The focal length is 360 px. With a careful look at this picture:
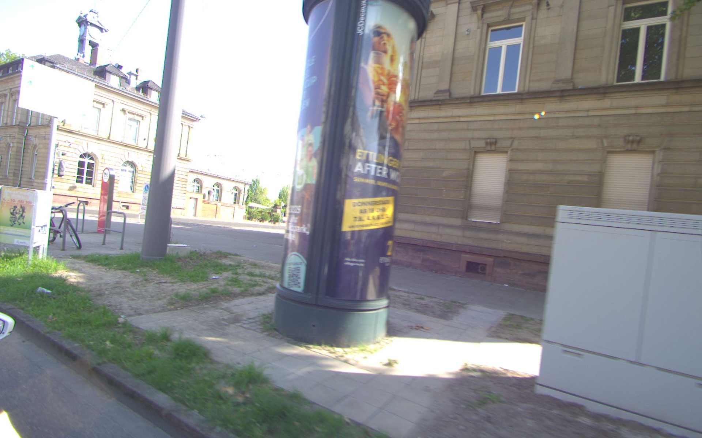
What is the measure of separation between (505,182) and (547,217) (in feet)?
5.14

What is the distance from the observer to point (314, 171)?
4.24 meters

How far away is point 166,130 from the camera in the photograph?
7.21 m

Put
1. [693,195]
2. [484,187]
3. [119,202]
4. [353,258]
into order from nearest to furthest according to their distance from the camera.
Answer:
[353,258]
[693,195]
[484,187]
[119,202]

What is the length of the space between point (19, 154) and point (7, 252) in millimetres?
34466

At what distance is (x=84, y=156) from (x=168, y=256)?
117 feet

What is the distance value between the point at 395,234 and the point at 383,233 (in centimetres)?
23

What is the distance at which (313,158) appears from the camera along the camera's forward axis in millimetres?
4289

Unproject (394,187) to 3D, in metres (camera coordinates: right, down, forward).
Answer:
(0.51, -0.50, 4.44)

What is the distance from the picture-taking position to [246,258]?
9866mm

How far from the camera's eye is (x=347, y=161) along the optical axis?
13.5 feet

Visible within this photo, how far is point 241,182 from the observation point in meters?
51.7

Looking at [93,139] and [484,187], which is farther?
[93,139]

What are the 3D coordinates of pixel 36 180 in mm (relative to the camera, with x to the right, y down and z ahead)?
(-25787, -3759, 29380)

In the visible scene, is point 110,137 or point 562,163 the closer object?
point 562,163

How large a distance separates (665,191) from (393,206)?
840 centimetres

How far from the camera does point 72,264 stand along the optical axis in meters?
6.60

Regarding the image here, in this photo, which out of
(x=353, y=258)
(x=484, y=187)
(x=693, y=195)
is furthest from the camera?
(x=484, y=187)

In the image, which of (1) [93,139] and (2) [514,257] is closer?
(2) [514,257]

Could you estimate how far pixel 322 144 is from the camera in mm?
4161

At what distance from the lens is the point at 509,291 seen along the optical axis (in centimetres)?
919

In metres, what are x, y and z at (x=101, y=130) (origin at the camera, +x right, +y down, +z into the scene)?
(-21.93, -8.32, 31.50)

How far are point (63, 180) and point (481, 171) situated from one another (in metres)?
33.0
